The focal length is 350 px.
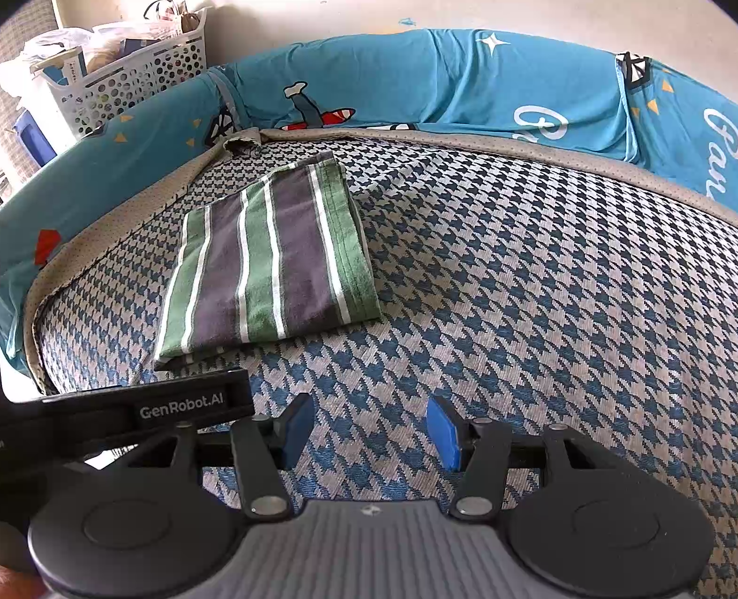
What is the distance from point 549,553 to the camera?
38mm

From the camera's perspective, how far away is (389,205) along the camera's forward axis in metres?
0.36

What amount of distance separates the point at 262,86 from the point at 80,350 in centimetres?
53.6

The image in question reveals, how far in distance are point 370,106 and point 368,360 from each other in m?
0.44

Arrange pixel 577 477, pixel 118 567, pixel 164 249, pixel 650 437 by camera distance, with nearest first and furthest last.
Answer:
1. pixel 118 567
2. pixel 577 477
3. pixel 650 437
4. pixel 164 249

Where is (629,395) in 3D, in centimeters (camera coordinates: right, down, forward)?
(17.8, 6.2, 18.5)

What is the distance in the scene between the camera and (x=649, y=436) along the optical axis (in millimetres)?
160

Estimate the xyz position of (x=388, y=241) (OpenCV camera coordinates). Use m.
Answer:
(0.018, -0.055, 0.326)

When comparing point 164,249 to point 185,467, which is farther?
point 164,249

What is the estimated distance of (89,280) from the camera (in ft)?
1.15

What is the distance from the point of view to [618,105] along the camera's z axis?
12.79 inches

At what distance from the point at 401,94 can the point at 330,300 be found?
1.258ft

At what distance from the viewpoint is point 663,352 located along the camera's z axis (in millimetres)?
197

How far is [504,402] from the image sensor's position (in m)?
0.20

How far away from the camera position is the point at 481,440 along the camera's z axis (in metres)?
0.08

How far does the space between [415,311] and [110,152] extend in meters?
0.53

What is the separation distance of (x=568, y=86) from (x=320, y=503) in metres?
0.52

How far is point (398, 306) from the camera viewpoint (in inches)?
10.60

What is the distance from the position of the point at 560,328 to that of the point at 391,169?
0.28 m

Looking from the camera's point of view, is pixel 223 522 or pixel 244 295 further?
pixel 244 295

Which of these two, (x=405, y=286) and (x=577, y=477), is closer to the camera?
(x=577, y=477)

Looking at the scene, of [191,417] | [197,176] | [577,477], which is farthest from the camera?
[197,176]

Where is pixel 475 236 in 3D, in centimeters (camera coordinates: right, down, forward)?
(10.0, -6.0, 31.8)
